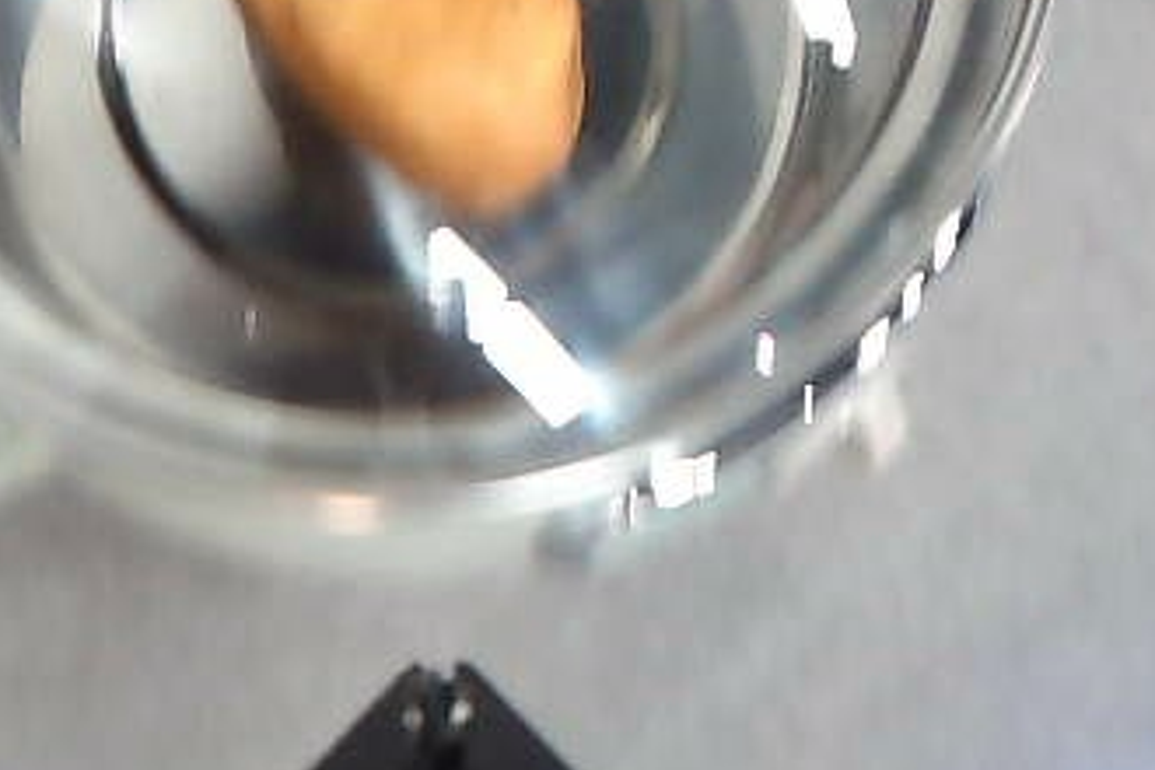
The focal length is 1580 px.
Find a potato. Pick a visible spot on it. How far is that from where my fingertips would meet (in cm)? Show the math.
Where the fingertips would meet: at (438, 718), depth ~ 13.3 cm
Potato: at (404, 50), depth ~ 30.3 cm
Ahead = object depth - fingertip depth = 30.3 - 13.3 = 17.0 cm
Right of the fingertips ~ -0.7 cm
Down from the fingertips ~ -9.3 cm
Distance = sqrt(ahead**2 + right**2 + down**2) = sqrt(17.0**2 + (-0.7)**2 + (-9.3)**2) = 19.4 cm
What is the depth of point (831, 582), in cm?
40.2
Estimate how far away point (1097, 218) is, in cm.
41.6
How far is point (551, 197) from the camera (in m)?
0.369
